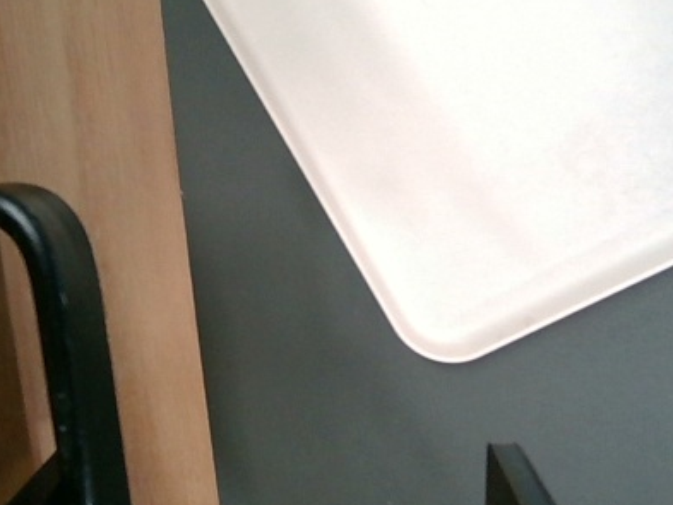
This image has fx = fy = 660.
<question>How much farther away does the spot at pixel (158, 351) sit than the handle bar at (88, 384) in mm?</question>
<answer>92</answer>
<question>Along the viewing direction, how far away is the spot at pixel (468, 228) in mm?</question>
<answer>368</answer>
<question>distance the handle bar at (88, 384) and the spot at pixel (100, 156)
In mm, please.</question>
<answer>93</answer>
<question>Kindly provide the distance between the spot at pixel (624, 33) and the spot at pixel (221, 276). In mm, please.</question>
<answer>268</answer>
